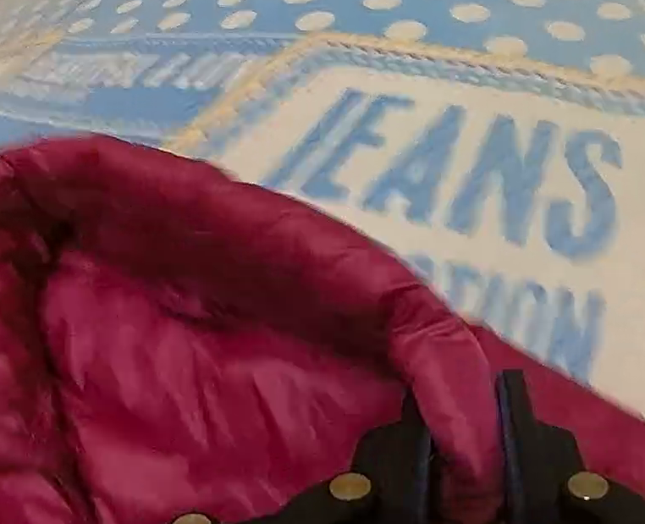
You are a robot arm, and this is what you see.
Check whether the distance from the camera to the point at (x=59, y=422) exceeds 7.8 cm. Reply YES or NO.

YES

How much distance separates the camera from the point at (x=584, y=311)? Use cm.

That's 18.4 cm.

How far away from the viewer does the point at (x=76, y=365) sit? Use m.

Estimated at 0.180 m.

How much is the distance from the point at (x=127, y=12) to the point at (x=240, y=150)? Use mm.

326 mm

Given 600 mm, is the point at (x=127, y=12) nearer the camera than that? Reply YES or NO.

YES

